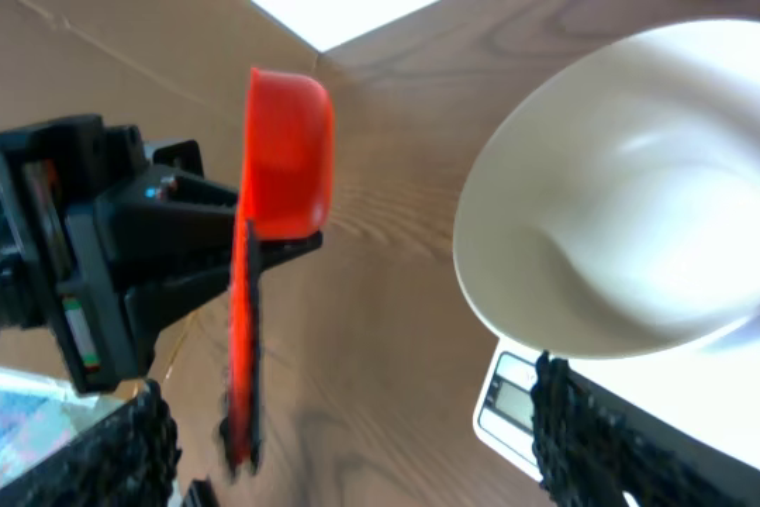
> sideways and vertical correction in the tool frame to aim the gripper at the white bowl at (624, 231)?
right by 16.2 cm, then down by 2.6 cm
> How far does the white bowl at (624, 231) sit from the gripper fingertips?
23.5 cm
